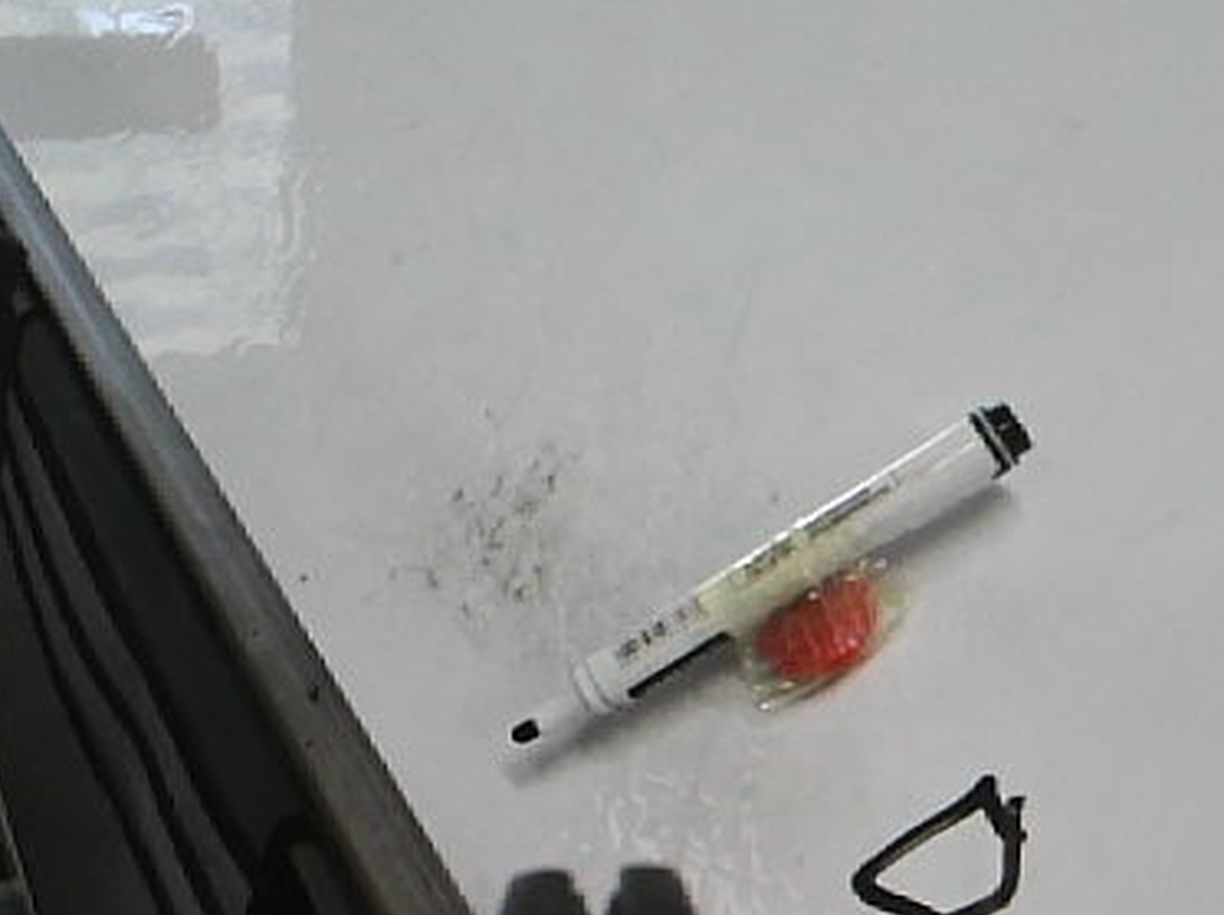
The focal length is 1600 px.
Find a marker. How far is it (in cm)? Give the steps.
Position in the image: (940, 473)
Edges: (514, 740), (1018, 425)
Size in pixels = sqrt((1018 - 514)**2 + (740 - 425)**2) = 594 px
True size ~ 14.1 cm
Depth = focal length * true size / size in pixels = 1600 * 14.1 / 594 = 38.0 cm
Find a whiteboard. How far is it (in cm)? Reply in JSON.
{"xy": [552, 178], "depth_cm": 50.9}
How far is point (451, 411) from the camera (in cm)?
48.0
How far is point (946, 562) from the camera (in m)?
0.370
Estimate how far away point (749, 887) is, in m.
0.355
